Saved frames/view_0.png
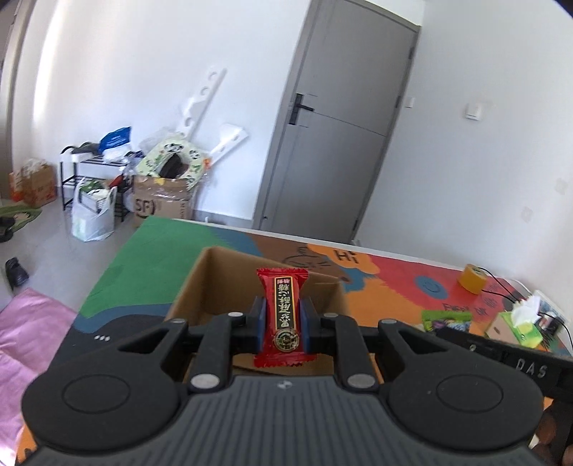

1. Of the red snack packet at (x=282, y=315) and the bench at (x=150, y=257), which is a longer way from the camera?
bench
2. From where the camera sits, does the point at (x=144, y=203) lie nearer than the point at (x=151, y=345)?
no
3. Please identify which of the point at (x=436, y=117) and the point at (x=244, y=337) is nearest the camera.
point at (x=244, y=337)
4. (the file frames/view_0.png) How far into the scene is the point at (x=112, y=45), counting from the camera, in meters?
1.26
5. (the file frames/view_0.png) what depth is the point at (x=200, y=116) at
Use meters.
1.61
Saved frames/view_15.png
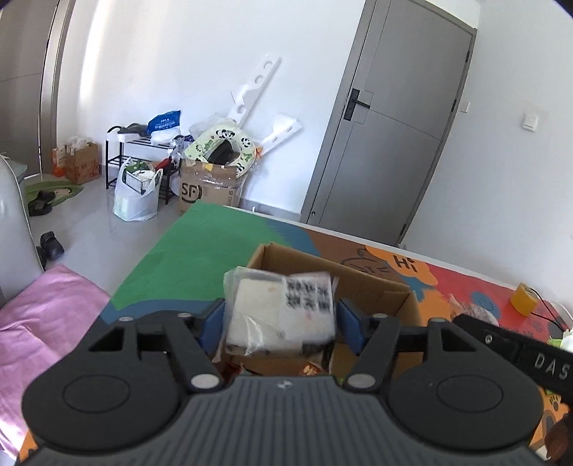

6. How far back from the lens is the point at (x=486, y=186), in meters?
1.13
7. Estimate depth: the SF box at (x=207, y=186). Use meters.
1.63
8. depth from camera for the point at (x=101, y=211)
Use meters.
1.58
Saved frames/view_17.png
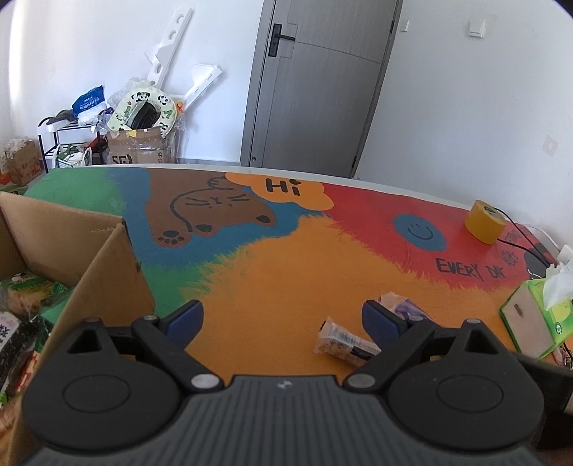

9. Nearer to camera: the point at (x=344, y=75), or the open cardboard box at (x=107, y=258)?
open cardboard box at (x=107, y=258)
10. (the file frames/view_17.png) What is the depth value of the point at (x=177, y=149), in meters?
1.72
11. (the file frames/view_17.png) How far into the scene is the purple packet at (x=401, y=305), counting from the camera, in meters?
0.22
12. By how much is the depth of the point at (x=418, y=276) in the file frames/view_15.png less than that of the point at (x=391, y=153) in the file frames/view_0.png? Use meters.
1.35
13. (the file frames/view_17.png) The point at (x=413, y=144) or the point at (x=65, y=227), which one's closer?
point at (x=65, y=227)
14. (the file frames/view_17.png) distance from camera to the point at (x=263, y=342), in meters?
0.20
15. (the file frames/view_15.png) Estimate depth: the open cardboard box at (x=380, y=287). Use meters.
0.24
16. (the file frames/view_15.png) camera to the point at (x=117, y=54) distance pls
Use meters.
1.45
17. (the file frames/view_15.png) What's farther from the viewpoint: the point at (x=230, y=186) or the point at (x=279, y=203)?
point at (x=279, y=203)
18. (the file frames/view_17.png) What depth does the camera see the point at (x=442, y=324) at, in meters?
0.24
